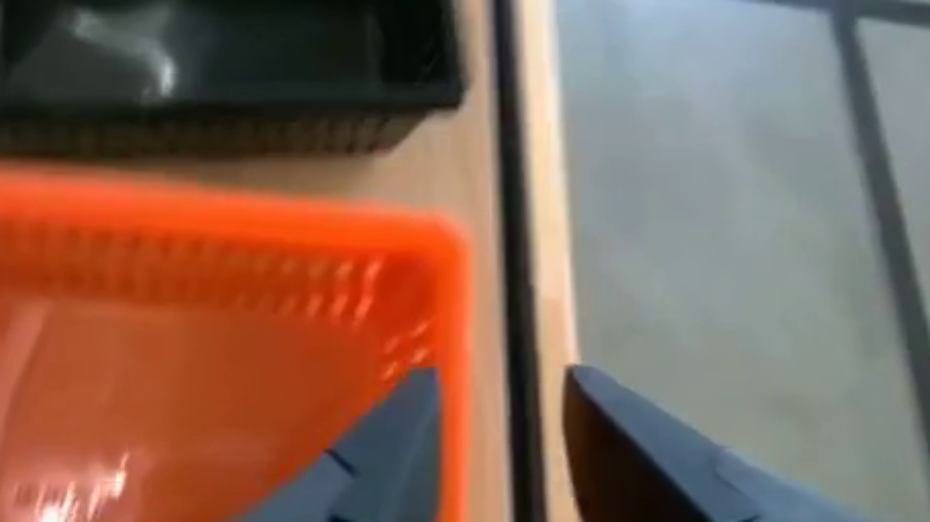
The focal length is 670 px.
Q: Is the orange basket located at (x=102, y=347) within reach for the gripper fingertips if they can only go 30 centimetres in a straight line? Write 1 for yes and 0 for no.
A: 1
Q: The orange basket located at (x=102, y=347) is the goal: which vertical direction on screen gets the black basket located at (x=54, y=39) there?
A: Down.
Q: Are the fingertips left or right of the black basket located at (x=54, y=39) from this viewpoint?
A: Right.
